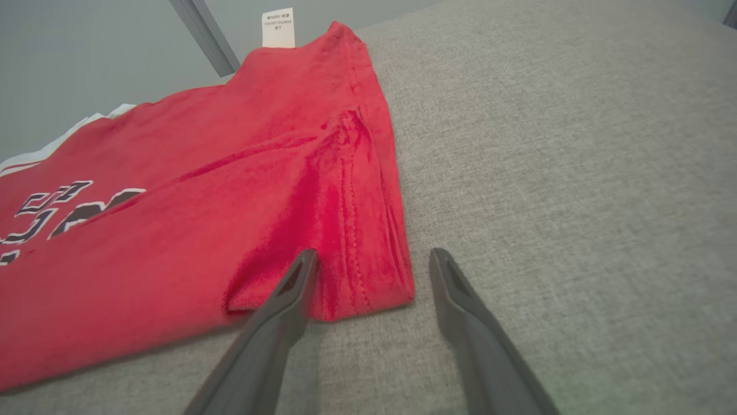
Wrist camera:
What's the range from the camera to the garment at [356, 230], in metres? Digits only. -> 0.103
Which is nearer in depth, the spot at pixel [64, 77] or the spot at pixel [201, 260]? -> spot at pixel [201, 260]
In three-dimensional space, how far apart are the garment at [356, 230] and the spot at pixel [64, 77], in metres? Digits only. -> 0.798
